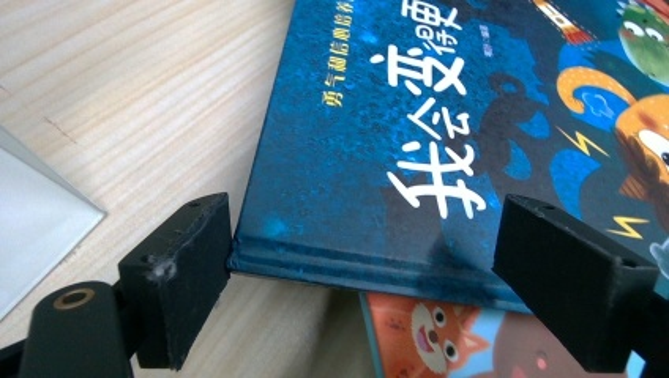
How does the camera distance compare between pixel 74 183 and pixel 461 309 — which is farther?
pixel 74 183

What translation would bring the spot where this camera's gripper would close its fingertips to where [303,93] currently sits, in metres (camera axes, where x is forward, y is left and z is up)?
(0.002, 0.020, 0.040)

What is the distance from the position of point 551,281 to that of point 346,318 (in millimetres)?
79

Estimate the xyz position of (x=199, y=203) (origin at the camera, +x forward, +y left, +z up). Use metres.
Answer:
(0.085, 0.033, -0.004)

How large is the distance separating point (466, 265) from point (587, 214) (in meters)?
0.045

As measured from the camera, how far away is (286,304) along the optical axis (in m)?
0.131

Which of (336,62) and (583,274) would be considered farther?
(336,62)

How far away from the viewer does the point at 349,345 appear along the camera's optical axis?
0.129m

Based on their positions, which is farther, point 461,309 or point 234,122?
point 234,122

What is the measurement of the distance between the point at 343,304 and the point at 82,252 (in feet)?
0.325

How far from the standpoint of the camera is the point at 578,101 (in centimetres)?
15.4

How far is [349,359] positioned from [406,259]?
0.055 m

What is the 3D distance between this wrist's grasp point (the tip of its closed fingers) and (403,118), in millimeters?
36

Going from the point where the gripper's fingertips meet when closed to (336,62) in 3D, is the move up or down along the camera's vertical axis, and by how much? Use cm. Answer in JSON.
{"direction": "up", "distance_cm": 5.6}

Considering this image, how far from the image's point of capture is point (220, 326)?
123 mm

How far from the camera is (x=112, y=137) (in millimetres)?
147

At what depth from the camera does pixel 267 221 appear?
0.089m

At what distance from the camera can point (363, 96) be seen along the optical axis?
12.1cm

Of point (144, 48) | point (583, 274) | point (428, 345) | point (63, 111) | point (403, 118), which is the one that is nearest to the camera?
point (583, 274)

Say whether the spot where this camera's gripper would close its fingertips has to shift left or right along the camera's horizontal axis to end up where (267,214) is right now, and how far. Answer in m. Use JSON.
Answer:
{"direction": "left", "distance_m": 0.027}

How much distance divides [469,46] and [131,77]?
0.526 ft

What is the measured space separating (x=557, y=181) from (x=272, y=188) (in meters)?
0.104

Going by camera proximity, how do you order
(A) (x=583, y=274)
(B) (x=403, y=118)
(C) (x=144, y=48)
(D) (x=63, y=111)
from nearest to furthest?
(A) (x=583, y=274) → (B) (x=403, y=118) → (D) (x=63, y=111) → (C) (x=144, y=48)

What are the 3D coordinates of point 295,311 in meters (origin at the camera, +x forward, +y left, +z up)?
(0.131, 0.015, -0.047)

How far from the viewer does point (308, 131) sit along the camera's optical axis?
0.105 meters

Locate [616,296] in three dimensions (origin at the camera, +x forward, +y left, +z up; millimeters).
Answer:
(61, -50, -19)

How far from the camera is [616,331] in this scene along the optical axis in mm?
63
